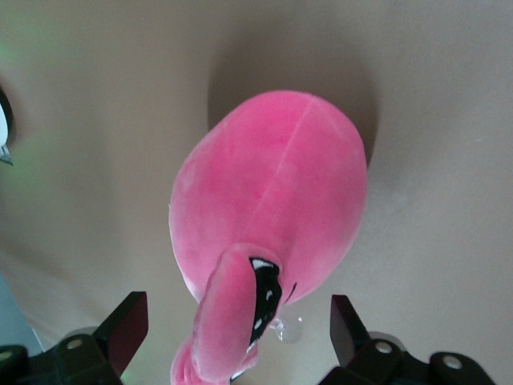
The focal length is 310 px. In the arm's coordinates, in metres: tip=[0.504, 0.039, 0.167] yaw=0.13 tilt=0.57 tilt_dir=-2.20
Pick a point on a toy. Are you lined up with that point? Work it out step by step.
Toy: at (272, 200)
Spot straight below the gripper: (239, 313)
Error right in the picture ≈ 0.002 m
Error up in the picture ≈ 0.046 m
Picture right, in the arm's axes = (cos(yaw), sin(yaw)) = (cos(0.13), sin(0.13)) = (0.992, 0.130)
Picture up, in the arm's axes = (-sin(yaw), cos(yaw)) = (-0.130, 0.992)
Move = error right · picture right + error up · picture up = 0.002 · (0.992, 0.130) + 0.046 · (-0.130, 0.992) = (-0.004, 0.046) m
Target = tip + move = (0.504, 0.039) + (-0.004, 0.046) = (0.500, 0.085) m
Length of the move = √((-0.004)² + 0.046²) = 0.046 m
Lined up (within 0.02 m)? 0.046 ≥ 0.02, so no
